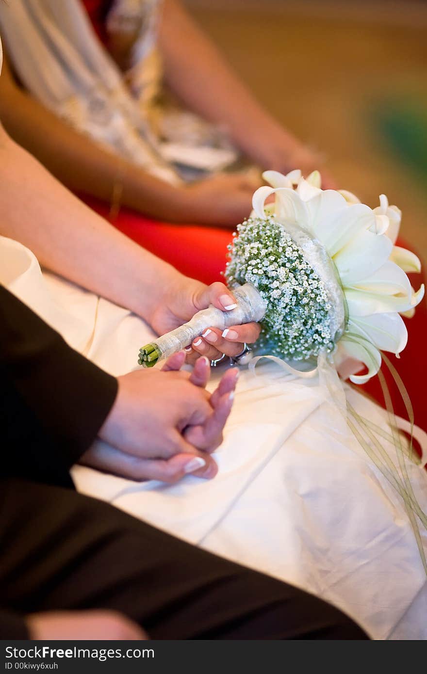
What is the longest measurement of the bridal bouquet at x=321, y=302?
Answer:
0.453m.
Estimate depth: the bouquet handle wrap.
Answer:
1.032m.
